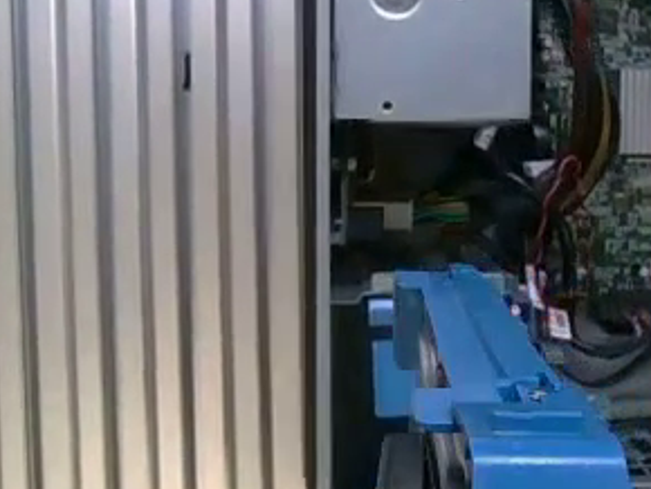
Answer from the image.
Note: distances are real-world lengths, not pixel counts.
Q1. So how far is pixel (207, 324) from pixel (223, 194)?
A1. Approximately 6.9 cm.

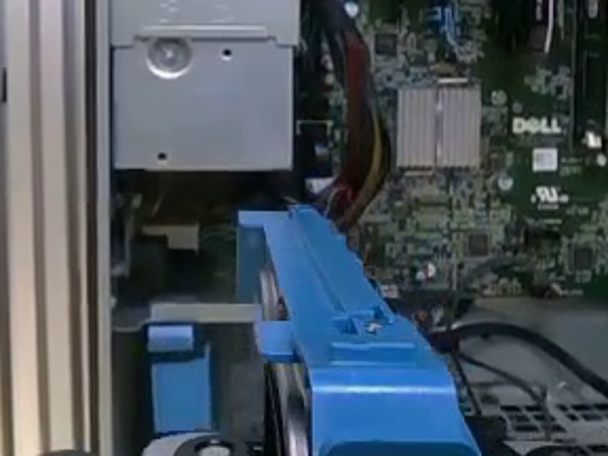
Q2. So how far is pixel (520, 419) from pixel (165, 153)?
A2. Approximately 26.2 cm.

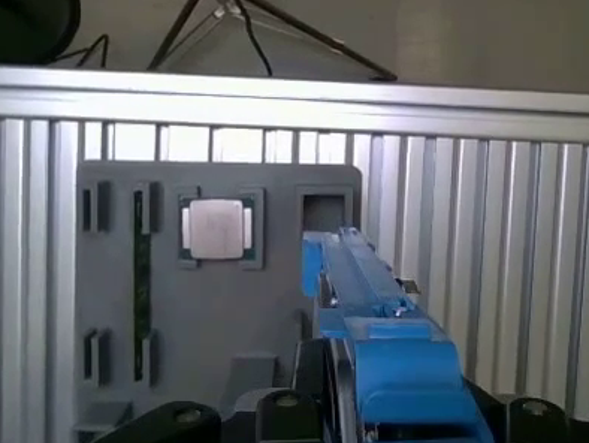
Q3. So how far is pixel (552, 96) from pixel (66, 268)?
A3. Approximately 38.6 cm.

